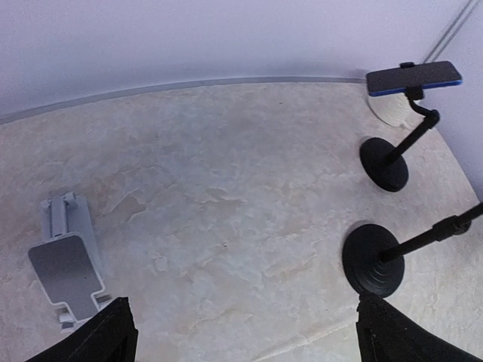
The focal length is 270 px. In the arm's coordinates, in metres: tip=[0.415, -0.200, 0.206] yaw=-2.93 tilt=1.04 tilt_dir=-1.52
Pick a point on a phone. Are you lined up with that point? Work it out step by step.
Phone: pixel (436, 75)
Spot straight below the gripper: (199, 324)
Offset right in the image ≈ 0.283 m
Offset up in the image ≈ 0.268 m
Image right, in the arm's axes = (cos(yaw), sin(yaw)) = (cos(-2.93), sin(-2.93)) = (-0.978, -0.210)
Image up, in the arm's axes = (-sin(yaw), cos(yaw)) = (0.210, -0.978)
Move = offset right * image right + offset up * image up = 0.283 * (-0.978, -0.210) + 0.268 * (0.210, -0.978) = (-0.220, -0.322) m
New position = tip + move = (0.415, -0.200) + (-0.220, -0.322) = (0.195, -0.522) m
Distance to move = sqrt((-0.220)^2 + (-0.322)^2) = 0.390 m
Lined up (within 0.02 m)? 0.390 >= 0.02, so no
